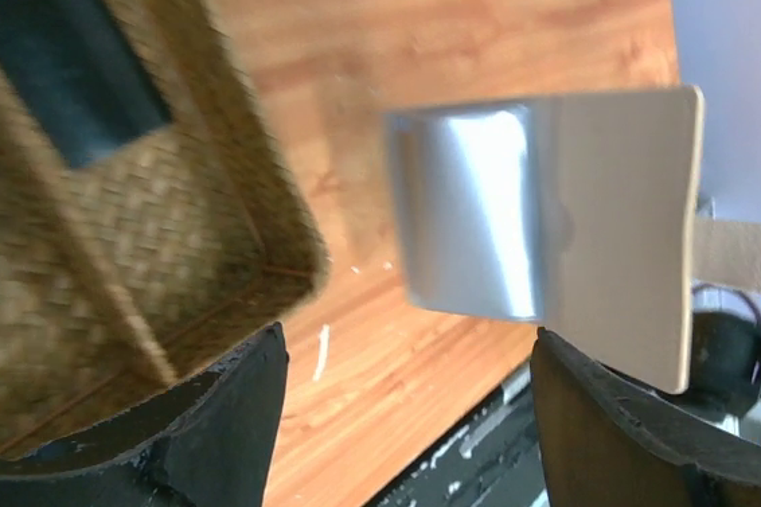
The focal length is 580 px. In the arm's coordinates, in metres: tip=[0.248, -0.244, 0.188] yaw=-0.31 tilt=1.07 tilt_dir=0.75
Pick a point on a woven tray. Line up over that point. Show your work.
Woven tray: at (149, 252)
Where the gripper would land: (165, 296)
Offset right in the picture ≈ -0.007 m
Offset up in the picture ≈ 0.022 m
Picture right, in the arm's axes = (cos(yaw), sin(yaw)) = (cos(-0.31), sin(-0.31)) = (0.952, -0.305)
Picture up, in the arm's axes = (-sin(yaw), cos(yaw)) = (0.305, 0.952)
Move = offset right × picture right + offset up × picture up = -0.007 × (0.952, -0.305) + 0.022 × (0.305, 0.952) = (0.000, 0.023) m
Goal = tip + move = (0.248, -0.244) + (0.000, 0.023) = (0.248, -0.221) m
Length of the move = √(0.000² + 0.023²) = 0.023 m
Lined up before moving (within 0.02 m)? 0.023 ≥ 0.02, so no
